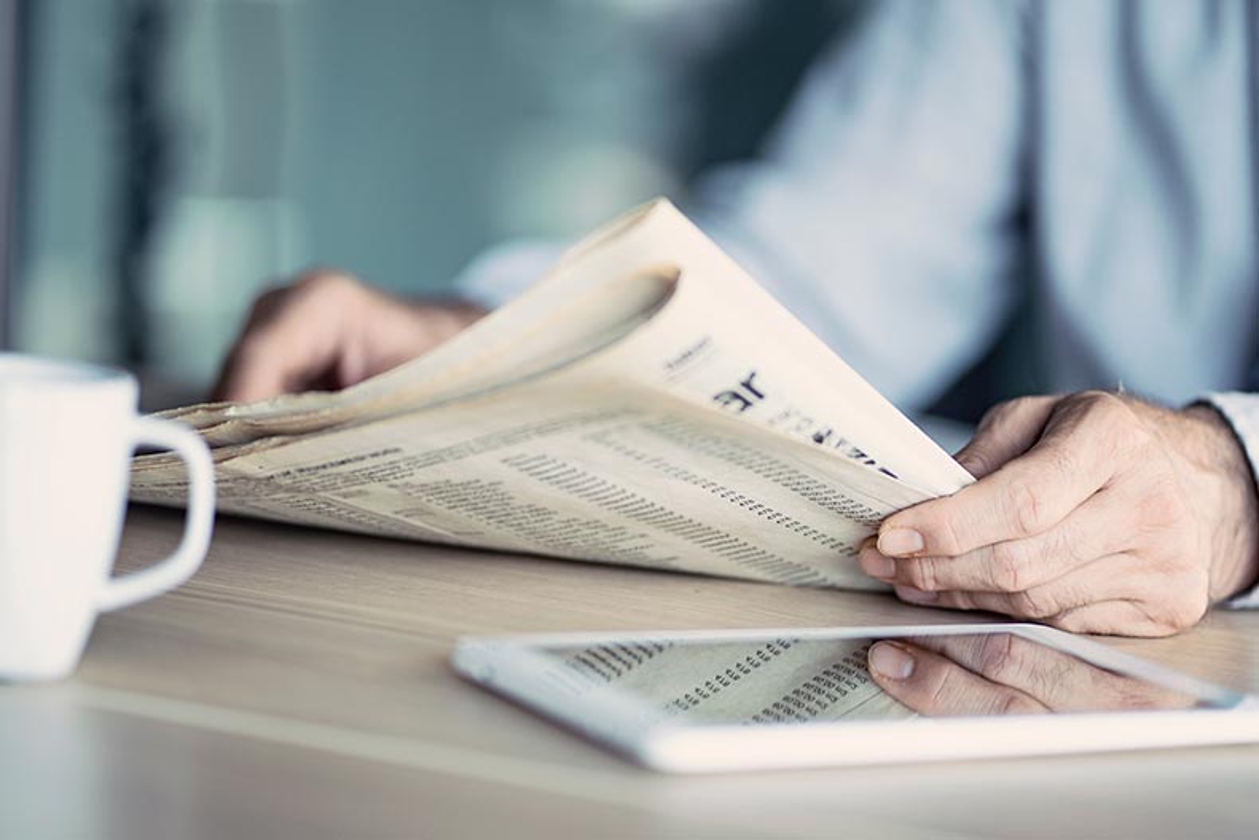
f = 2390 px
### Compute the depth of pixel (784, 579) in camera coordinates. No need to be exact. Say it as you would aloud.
nine hundred twenty-two millimetres

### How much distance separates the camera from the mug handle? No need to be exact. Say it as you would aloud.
seven hundred ten millimetres

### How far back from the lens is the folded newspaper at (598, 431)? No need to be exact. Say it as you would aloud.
eight hundred millimetres

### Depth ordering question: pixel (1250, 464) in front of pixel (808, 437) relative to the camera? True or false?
false

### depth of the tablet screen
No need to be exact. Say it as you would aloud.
seven hundred thirty-four millimetres

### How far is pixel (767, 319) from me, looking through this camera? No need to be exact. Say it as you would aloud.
seven hundred sixty-five millimetres

